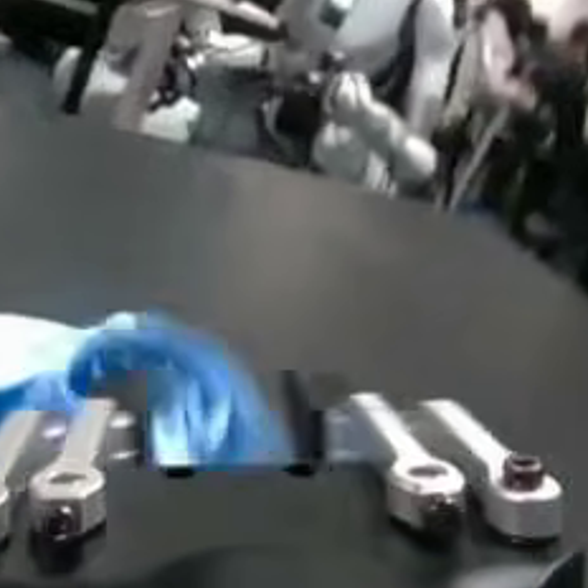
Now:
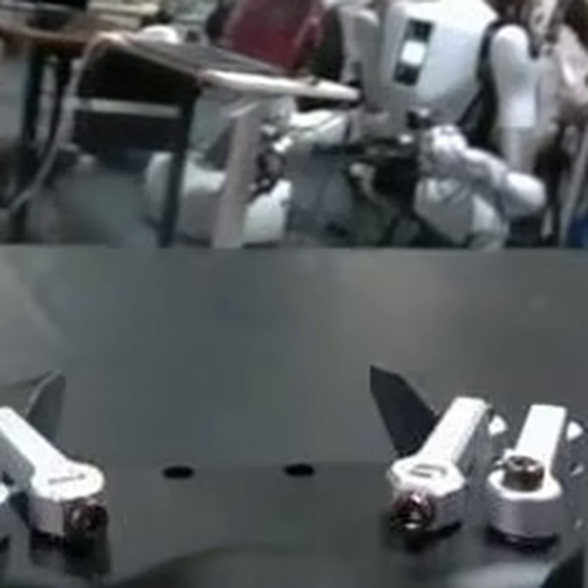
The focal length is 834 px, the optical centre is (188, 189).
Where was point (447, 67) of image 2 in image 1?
[373, 18]
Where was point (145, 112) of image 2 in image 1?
[68, 4]
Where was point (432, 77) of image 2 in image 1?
[356, 25]
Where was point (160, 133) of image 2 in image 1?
[78, 27]
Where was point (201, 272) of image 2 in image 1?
[42, 127]
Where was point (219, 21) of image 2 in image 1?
out of view
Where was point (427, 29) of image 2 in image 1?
out of view
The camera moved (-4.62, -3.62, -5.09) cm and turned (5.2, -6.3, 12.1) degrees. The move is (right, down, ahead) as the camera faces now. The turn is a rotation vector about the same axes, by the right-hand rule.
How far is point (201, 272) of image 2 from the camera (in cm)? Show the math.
In image 1: (42, 127)
Lens distortion: small
With the camera's turn undone = (42, 127) rotated by (-5.2, 6.3, -12.1) degrees = (133, 225)
Parallax in x = 133 - 201 = -68 px
Pixels from centre = 133 - 188 = -55 px
Depth = (focal length × move right - pixels from centre × move ahead) / parallax = (834 × (-4.62) - (-55) × (-5.09)) / (-68) = (-3853.08 - 279.95) / (-68) = -4133.03 / (-68) = 60.8 cm
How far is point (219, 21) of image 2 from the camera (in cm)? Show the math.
In image 1: out of view, so can't triangulate
Depth ≈ 307.4 cm
